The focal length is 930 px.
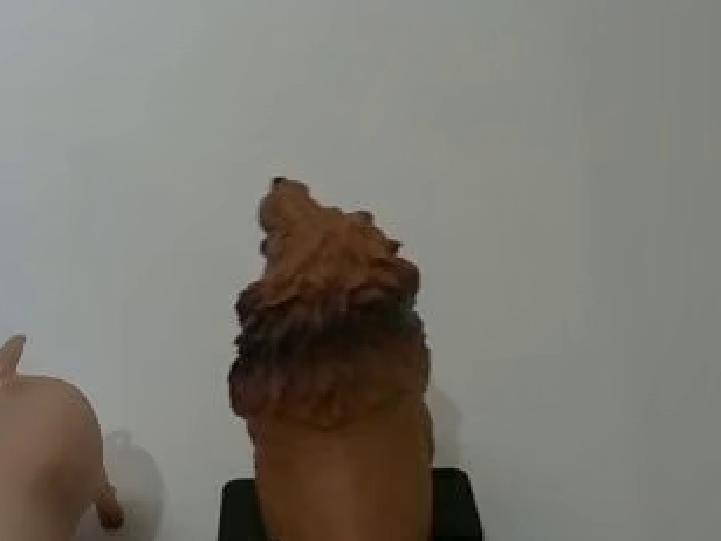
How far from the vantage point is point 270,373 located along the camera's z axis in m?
0.145

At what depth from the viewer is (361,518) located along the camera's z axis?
0.473 ft

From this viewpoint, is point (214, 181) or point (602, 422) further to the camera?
point (214, 181)

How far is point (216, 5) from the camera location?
10.72 inches

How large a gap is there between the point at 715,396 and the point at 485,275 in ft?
0.187

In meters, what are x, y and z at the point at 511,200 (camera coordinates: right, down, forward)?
(0.037, -0.017, 0.232)

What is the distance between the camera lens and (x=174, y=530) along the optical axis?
0.610 ft

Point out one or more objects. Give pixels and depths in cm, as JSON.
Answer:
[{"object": "brown doll", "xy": [335, 392], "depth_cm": 14.4}]

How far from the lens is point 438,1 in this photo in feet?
0.897

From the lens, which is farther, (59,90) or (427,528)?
(59,90)

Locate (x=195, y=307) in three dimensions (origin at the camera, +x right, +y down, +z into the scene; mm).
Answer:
(-39, 9, 215)

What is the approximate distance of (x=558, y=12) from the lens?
0.270 metres

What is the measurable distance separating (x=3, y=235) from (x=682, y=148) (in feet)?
0.570

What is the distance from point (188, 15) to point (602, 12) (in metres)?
0.121

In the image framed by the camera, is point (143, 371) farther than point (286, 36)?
No

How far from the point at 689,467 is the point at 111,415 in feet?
0.406

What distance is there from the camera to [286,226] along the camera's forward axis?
0.494 ft

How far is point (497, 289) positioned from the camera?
0.714 feet
